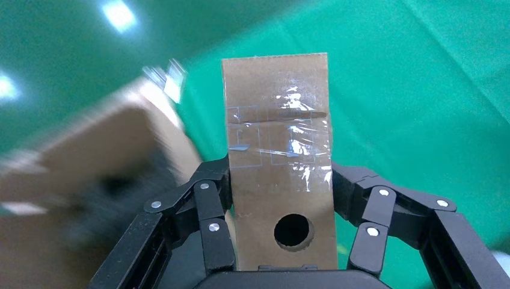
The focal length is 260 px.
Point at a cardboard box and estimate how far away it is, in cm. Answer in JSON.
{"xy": [276, 100], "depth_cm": 12.7}
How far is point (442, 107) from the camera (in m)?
0.27
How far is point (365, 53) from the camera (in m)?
0.28
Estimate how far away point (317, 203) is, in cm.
13.1
